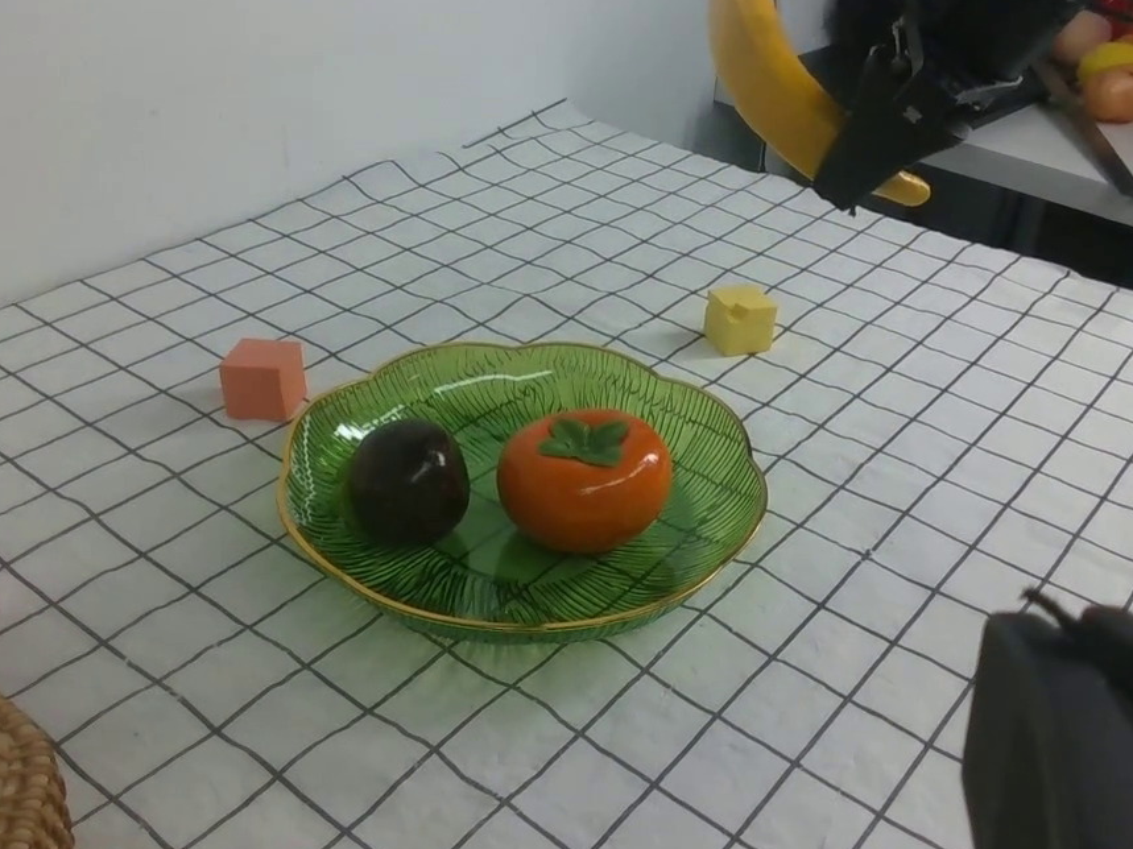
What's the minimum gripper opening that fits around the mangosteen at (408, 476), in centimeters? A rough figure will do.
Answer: 6 cm.
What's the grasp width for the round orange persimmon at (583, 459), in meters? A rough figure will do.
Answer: 0.09 m.
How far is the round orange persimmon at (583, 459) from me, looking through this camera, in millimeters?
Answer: 583 mm.
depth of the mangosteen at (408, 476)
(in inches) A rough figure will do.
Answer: 23 in.
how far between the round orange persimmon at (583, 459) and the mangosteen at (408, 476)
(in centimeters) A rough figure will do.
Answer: 9 cm.
